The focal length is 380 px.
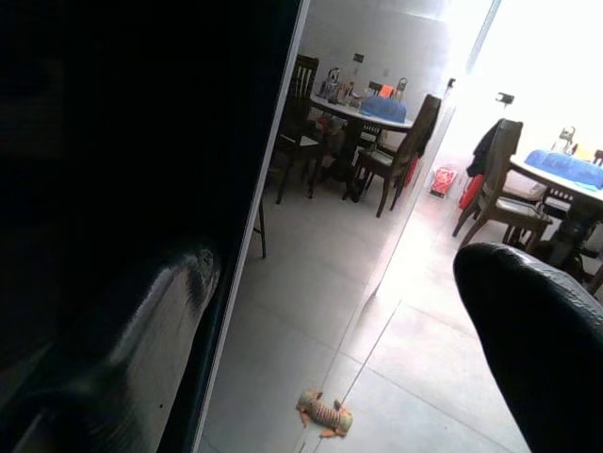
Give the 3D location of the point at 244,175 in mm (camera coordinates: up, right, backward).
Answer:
(12, -15, -96)

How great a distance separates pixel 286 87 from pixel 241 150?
1.9 cm

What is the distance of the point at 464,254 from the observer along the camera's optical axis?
0.104 meters

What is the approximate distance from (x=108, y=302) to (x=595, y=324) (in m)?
0.081

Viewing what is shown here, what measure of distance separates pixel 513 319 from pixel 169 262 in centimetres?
7.1

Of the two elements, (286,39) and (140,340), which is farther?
(286,39)

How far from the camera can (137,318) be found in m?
0.060

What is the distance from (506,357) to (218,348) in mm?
80

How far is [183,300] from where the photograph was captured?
0.077m

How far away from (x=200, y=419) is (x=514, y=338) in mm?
103

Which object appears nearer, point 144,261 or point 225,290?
point 144,261

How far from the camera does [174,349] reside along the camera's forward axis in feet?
0.245

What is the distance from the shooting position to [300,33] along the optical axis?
86mm

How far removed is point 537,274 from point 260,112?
2.75 inches

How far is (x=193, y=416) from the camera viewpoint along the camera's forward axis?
12.2cm

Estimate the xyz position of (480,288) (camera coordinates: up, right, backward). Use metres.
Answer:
(-0.016, 0.042, -0.090)

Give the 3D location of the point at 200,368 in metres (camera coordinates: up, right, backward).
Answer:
(-0.044, -0.031, -0.114)

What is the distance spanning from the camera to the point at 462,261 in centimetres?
10.2

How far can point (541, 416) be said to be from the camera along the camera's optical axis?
7.1 centimetres

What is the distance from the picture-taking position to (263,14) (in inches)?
3.30
